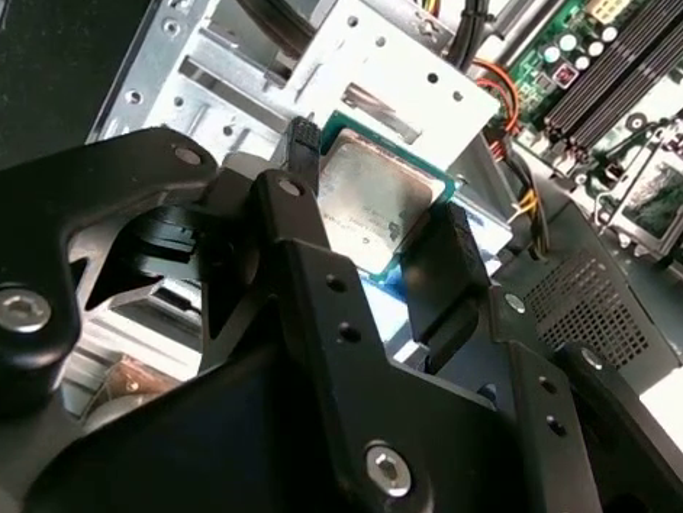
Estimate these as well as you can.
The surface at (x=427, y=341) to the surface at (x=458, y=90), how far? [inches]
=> 3.4 in
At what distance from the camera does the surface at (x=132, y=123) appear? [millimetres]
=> 181 mm
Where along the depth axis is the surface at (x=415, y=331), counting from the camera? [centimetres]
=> 13.8 cm
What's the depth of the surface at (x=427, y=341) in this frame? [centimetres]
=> 13.5 cm
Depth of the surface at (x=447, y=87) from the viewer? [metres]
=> 0.178 m
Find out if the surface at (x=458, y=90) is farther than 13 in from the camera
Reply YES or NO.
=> NO
